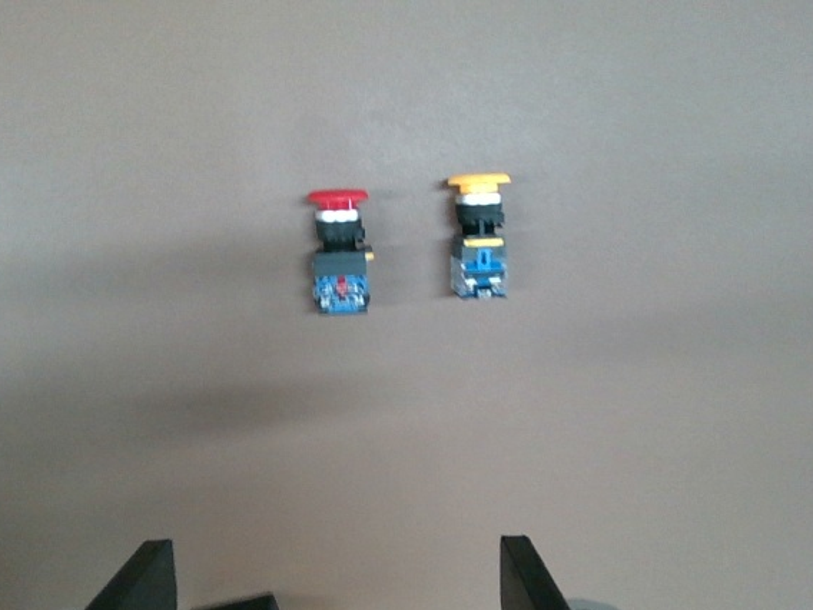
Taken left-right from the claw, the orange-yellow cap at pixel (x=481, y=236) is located 8.0 cm to the right.
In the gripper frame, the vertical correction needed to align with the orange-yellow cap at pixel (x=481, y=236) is 10.6 cm up.
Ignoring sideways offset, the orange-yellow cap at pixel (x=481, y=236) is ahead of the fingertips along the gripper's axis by 19.5 cm.
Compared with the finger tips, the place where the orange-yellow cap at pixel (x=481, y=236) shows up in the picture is higher.
